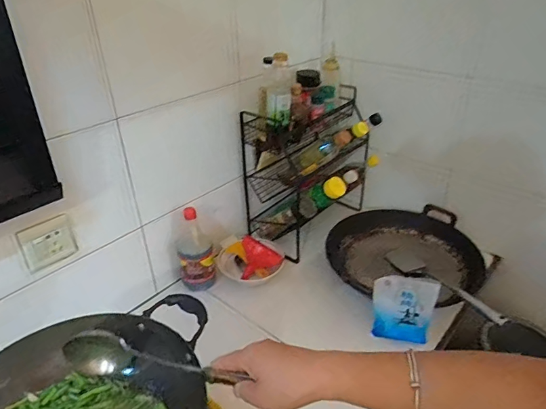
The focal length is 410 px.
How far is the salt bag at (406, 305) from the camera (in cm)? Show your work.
Opposite edges: (372, 295), (439, 295)
Real span ≈ 13.8 cm
Apparent span = 439 - 372 = 67 px
Distance from the camera = focal length × real span / apparent span = 410 × 13.8 / 67 = 84.4 cm
